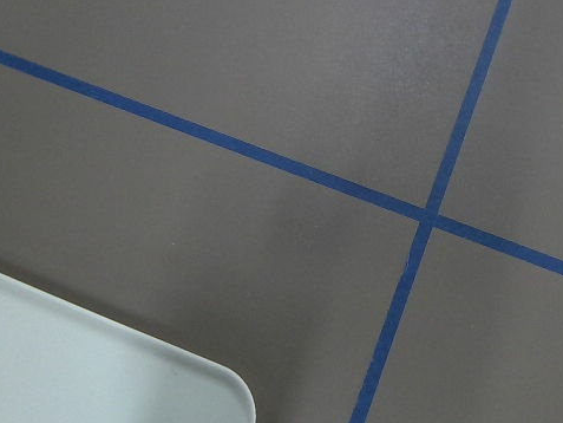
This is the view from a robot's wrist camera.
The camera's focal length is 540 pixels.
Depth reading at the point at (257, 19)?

429 mm

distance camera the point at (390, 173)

401 mm

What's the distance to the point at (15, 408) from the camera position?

380 mm

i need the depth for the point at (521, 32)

417 mm

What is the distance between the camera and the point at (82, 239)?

403 mm

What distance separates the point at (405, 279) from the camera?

386 mm

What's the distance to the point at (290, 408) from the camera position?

373 mm

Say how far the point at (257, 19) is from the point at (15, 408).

330 mm

